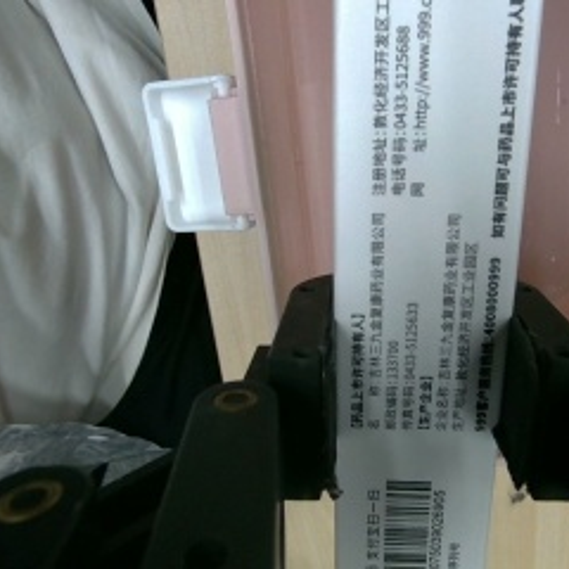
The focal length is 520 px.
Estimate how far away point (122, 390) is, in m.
0.348
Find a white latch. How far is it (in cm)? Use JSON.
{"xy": [181, 100], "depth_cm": 15.7}
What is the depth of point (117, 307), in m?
0.314
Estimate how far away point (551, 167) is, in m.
0.271
